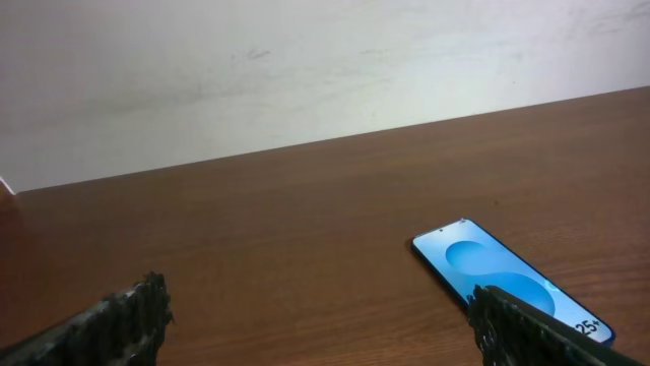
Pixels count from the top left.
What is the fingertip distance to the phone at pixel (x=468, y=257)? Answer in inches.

10.3 in.

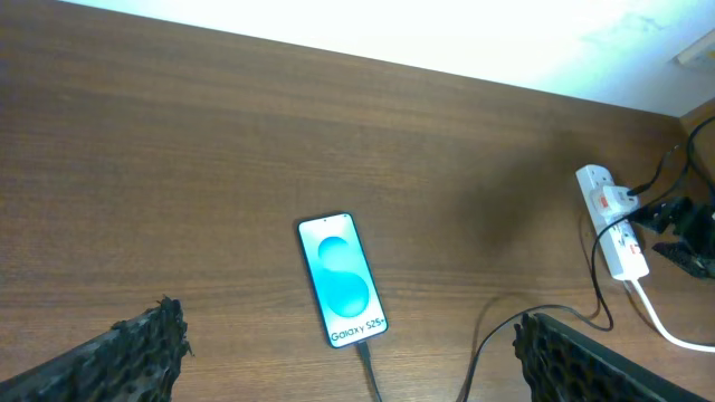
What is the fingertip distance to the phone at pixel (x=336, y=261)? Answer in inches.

14.4 in.

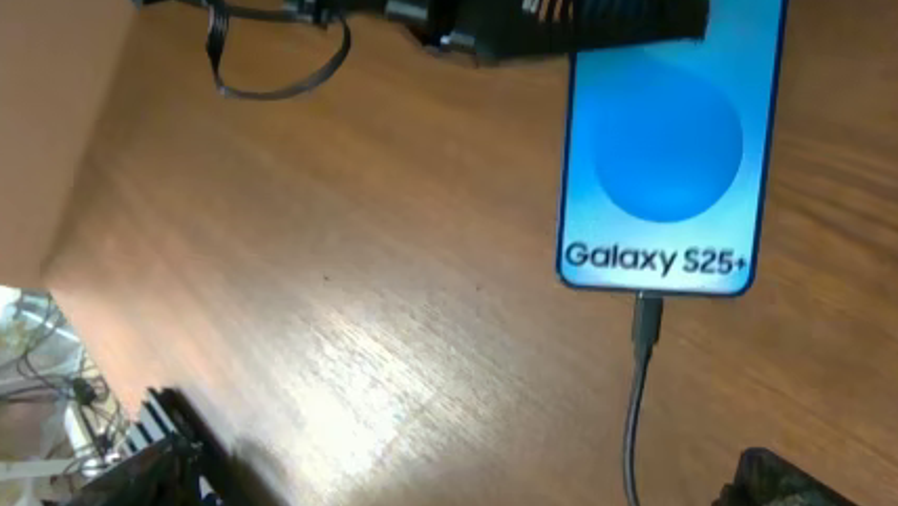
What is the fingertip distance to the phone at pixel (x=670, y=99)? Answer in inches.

7.3 in.

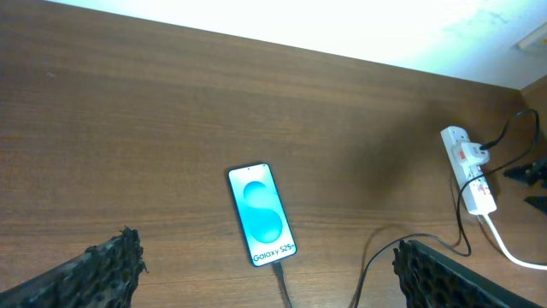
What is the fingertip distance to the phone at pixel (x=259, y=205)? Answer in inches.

14.3 in.

